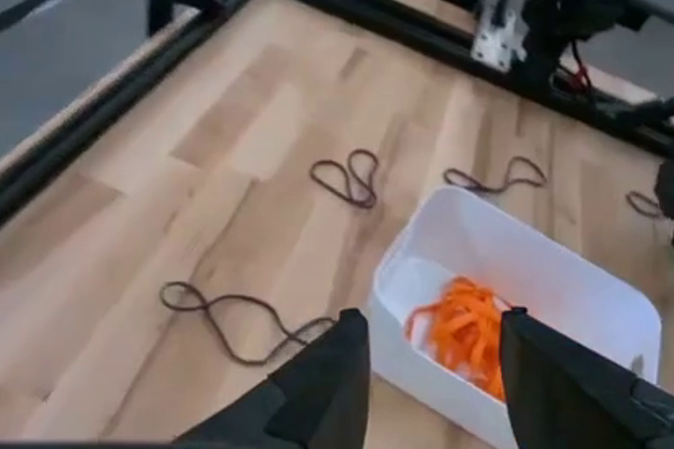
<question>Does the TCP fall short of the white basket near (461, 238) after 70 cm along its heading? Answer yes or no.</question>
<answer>No.</answer>
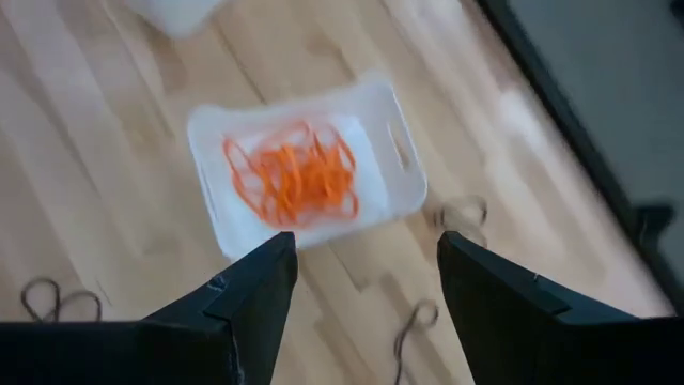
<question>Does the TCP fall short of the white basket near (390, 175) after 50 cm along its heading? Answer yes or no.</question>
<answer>No.</answer>
